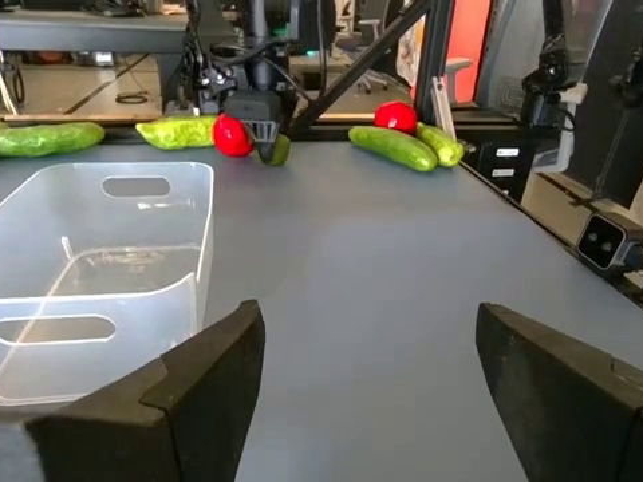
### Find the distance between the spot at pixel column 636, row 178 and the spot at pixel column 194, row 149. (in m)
2.916

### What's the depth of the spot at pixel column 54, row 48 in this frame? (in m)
0.935

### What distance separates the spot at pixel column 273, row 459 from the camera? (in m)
0.233

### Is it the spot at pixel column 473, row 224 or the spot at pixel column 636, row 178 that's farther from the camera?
spot at pixel column 636, row 178

